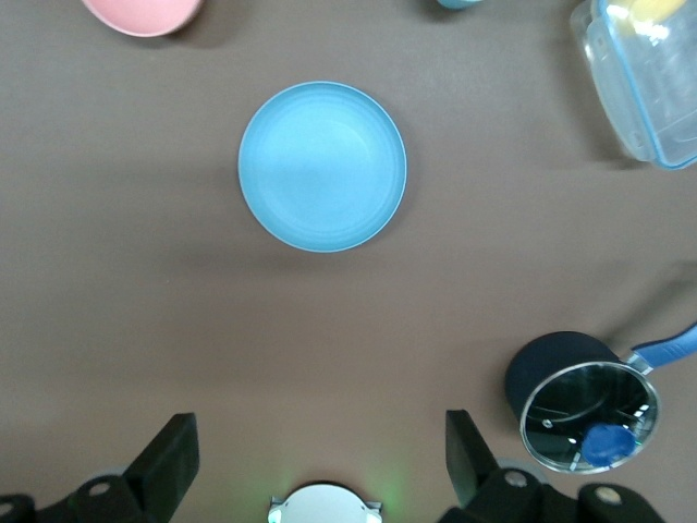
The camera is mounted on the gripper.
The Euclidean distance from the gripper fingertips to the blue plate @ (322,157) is 39.4 cm.
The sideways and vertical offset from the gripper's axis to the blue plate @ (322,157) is 2.0 cm to the left and 14.6 cm up.
